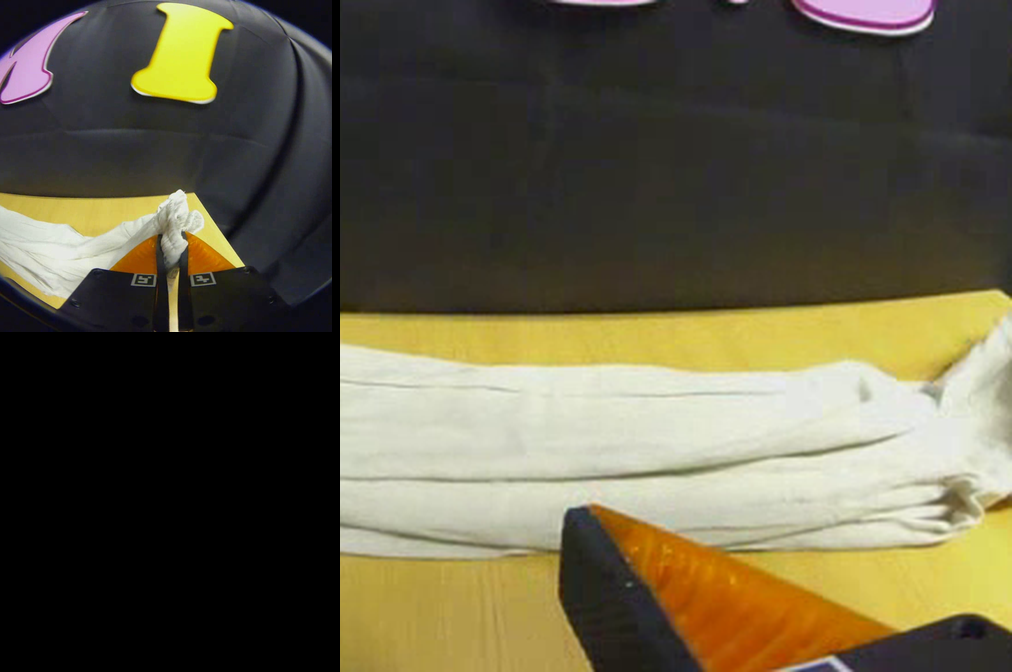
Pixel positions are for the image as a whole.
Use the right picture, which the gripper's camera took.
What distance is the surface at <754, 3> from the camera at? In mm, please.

About 469 mm

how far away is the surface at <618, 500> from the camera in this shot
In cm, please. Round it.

About 48 cm

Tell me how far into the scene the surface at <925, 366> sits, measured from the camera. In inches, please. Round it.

About 28 in

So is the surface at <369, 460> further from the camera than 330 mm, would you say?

Yes

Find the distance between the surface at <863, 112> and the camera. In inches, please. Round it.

About 23 in

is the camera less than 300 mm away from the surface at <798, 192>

No

